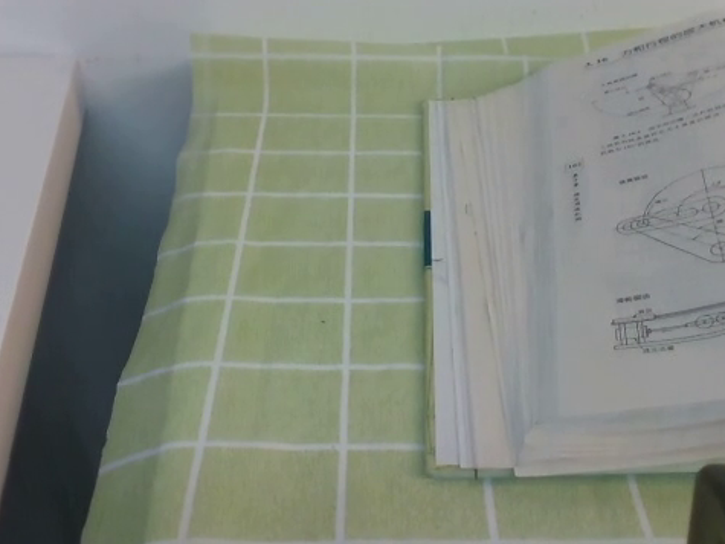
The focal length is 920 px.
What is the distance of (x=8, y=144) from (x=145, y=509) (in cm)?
26.5

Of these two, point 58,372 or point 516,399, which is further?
point 58,372

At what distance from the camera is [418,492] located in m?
0.31

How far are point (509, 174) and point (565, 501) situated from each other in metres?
0.20

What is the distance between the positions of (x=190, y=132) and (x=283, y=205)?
93 millimetres

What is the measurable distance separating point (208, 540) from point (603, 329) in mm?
166

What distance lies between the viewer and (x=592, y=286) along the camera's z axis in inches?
14.73

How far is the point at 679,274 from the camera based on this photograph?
0.36 meters

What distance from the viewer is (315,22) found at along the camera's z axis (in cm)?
58.7

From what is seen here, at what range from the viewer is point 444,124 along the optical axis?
0.52 metres

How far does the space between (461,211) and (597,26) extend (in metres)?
0.23

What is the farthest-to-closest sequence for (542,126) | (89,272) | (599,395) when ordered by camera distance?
(89,272) → (542,126) → (599,395)

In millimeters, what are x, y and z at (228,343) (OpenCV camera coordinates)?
(-54, 29, 372)

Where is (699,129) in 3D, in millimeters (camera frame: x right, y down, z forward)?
(158, -67, 429)

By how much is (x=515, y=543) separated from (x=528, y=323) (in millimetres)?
104

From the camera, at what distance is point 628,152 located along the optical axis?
0.44 m

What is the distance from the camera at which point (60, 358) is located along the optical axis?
0.74 m

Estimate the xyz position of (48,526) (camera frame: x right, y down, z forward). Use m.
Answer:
(-0.247, 0.201, 0.739)

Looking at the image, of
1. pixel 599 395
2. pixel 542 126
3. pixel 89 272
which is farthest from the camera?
pixel 89 272

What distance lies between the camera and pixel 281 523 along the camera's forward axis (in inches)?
11.91

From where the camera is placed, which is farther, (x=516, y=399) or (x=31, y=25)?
(x=31, y=25)

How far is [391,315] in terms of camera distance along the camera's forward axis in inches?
15.19

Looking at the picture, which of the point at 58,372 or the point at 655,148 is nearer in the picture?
the point at 655,148
